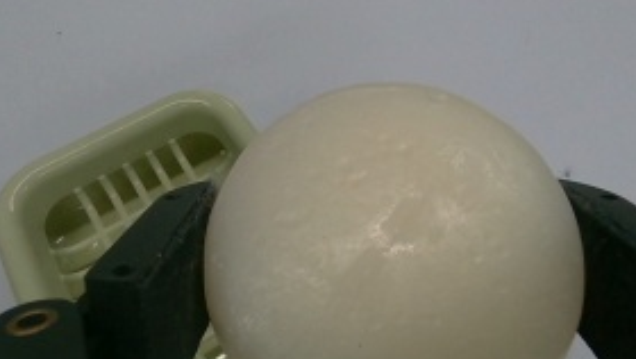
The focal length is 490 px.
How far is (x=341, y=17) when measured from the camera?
0.756 feet

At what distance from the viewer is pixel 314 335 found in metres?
0.070

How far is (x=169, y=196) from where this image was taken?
9.2cm

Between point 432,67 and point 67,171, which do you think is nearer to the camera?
point 67,171

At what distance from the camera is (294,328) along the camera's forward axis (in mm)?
71

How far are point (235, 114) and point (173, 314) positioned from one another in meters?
0.102

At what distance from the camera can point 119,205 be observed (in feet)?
0.553

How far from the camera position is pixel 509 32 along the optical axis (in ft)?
0.749

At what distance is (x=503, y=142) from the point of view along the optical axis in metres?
0.081

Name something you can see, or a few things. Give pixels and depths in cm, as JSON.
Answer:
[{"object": "cream-white ball", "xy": [396, 278], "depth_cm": 7.0}, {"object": "pale green slotted basket", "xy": [123, 178], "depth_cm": 17.1}]

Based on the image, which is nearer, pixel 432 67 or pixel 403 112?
pixel 403 112

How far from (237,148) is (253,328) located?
3.95 inches

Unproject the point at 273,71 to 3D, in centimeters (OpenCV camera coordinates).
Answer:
(-1.9, -4.7, 21.6)

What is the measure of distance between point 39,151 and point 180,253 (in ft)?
0.498

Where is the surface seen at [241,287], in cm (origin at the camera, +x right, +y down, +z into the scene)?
(-1.2, 1.6, 7.5)

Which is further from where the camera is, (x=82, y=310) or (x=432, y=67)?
(x=432, y=67)

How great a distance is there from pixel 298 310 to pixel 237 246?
0.015m

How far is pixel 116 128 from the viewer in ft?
0.544
